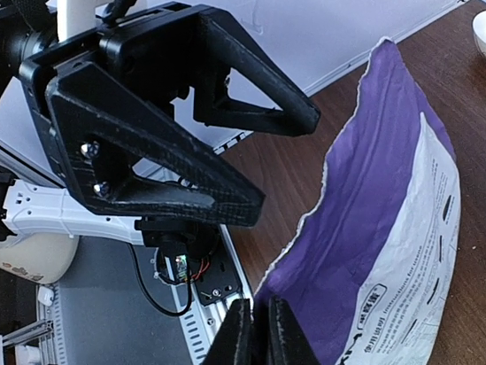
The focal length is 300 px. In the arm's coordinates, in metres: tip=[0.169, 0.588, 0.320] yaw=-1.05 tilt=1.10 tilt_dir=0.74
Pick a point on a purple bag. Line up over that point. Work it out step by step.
Purple bag: pixel (363, 274)
Spot straight below the gripper: (259, 311)
Offset right in the picture ≈ 0.033 m
Offset up in the picture ≈ 0.018 m
Picture right, in the arm's axes = (cos(yaw), sin(yaw)) = (cos(-1.05), sin(-1.05)) = (0.498, -0.867)
Picture up, in the arm's axes = (-sin(yaw), cos(yaw)) = (0.867, 0.498)
Move = offset right * picture right + offset up * picture up = 0.033 * (0.498, -0.867) + 0.018 * (0.867, 0.498) = (0.032, -0.020) m
New position = tip + move = (0.169, 0.588) + (0.032, -0.020) = (0.201, 0.568) m
Distance to move = sqrt(0.032^2 + (-0.020)^2) = 0.038 m
Lined up before moving (within 0.02 m)? 0.038 >= 0.02, so no
